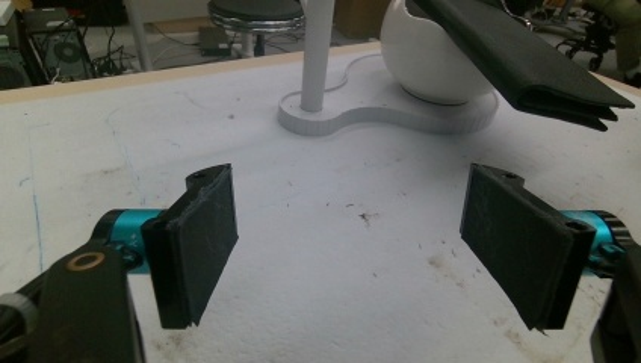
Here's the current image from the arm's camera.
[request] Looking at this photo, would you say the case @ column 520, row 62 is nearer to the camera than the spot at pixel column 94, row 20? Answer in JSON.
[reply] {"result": true}
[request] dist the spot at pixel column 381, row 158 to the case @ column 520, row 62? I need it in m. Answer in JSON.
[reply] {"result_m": 0.12}
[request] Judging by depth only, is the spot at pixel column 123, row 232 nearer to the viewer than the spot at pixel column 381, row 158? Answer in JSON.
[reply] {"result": true}
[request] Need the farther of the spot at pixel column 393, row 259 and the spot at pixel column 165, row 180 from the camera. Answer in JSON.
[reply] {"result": "spot at pixel column 165, row 180"}
